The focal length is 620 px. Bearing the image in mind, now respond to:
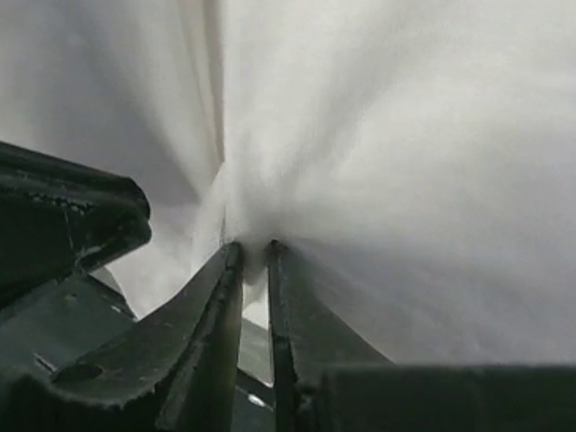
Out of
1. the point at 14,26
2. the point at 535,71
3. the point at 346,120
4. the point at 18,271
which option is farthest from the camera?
the point at 14,26

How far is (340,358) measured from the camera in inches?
3.27

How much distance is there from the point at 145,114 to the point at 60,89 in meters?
0.04

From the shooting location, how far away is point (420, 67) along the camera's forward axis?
10.3cm

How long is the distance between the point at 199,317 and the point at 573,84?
2.66 inches

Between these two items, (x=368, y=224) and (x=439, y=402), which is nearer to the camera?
(x=439, y=402)

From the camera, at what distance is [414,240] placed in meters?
0.12

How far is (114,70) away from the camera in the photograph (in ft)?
0.50

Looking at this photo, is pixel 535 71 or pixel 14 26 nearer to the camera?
pixel 535 71

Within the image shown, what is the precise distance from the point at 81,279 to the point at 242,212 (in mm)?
111

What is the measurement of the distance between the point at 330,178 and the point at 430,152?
0.075ft

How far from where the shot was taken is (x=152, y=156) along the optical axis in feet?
0.53

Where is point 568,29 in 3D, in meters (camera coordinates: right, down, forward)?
(0.040, -0.027, 0.088)

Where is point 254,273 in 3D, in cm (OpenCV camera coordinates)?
(-0.8, 1.4, 15.5)

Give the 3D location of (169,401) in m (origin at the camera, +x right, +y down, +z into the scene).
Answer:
(-0.013, 0.020, 0.068)

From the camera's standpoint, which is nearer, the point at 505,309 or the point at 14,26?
the point at 505,309

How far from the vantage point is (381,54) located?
0.11 metres

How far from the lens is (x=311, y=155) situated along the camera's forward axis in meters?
0.12

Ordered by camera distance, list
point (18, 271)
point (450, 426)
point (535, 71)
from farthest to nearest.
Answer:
point (18, 271) → point (535, 71) → point (450, 426)

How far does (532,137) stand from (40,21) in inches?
5.09

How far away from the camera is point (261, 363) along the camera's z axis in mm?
186

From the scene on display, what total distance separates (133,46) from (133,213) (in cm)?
4.0

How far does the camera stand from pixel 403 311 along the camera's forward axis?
5.25 inches
